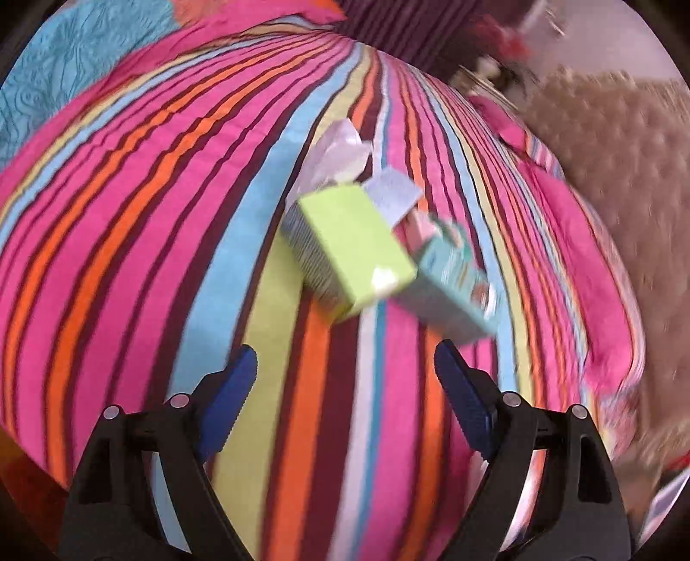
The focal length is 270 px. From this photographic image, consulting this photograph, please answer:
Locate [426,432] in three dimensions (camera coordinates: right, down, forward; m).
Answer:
(0.060, 0.112, 0.167)

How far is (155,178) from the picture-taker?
0.179 metres

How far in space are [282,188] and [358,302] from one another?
0.139 m

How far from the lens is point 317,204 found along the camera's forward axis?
16.5 cm

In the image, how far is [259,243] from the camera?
19.1 centimetres

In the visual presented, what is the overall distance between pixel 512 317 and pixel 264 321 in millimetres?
274

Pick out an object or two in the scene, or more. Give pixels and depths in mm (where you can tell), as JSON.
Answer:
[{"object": "beige rug", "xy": [625, 181]}, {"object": "teal box", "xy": [453, 285], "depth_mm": 181}, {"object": "lime green box", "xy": [352, 250], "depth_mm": 160}]

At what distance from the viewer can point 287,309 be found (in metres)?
0.176

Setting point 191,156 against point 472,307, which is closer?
point 472,307

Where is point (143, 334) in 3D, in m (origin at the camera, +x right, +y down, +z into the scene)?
(-0.126, 0.033, 0.128)

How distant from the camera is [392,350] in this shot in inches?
7.53

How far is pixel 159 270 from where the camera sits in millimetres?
150

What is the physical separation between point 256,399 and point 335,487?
7.5 cm

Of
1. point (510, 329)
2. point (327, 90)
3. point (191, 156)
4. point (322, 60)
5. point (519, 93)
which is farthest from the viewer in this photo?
point (519, 93)

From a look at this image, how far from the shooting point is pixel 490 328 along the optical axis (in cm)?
17.9

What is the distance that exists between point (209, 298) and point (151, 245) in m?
0.065

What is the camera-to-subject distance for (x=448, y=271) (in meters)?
0.185

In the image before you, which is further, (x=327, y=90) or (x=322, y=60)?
(x=322, y=60)
